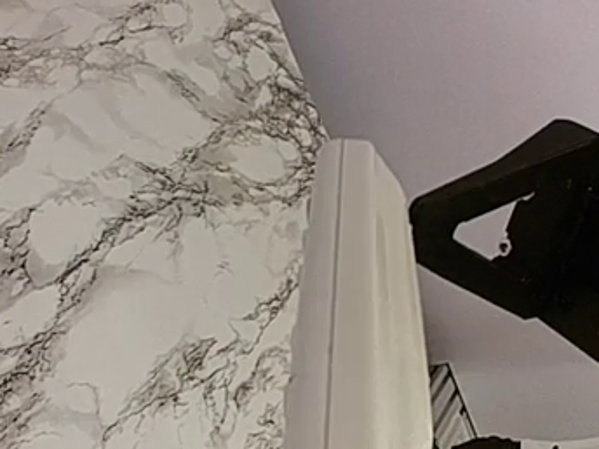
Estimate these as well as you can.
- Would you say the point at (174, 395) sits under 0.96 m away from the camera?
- Yes.
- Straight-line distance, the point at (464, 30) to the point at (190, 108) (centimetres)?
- ~32.8 cm.
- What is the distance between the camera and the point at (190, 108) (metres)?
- ~0.529 m.
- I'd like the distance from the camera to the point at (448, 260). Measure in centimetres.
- ~15.4 cm.
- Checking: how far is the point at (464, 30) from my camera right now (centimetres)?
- ~63.3 cm.
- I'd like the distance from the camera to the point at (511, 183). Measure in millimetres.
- ~153 mm.
